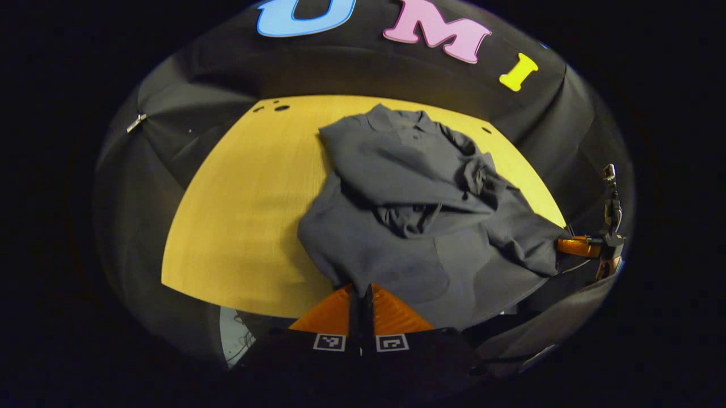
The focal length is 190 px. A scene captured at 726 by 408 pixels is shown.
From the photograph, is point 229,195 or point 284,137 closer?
point 229,195

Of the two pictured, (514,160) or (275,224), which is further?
(514,160)

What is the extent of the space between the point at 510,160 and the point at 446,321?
2.187 ft

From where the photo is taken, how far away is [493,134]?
23.72 inches

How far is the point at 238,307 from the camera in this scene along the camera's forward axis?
0.163 m

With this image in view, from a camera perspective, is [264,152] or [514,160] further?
[514,160]

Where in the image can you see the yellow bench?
(244, 215)

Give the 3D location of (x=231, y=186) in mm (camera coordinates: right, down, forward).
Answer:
(-253, -49, 282)

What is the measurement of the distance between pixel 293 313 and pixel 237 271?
4.07 inches

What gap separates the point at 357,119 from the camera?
413mm

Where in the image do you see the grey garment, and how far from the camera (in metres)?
(420, 210), 0.254 metres

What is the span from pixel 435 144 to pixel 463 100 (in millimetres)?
433

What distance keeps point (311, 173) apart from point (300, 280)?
0.214m

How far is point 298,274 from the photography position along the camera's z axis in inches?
8.27

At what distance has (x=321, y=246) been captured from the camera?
193 mm

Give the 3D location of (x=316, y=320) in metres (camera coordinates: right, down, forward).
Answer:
(-0.027, 0.074, 0.084)

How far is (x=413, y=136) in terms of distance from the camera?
0.423 m

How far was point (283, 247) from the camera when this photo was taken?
0.232 m

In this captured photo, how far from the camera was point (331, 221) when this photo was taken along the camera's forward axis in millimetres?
227
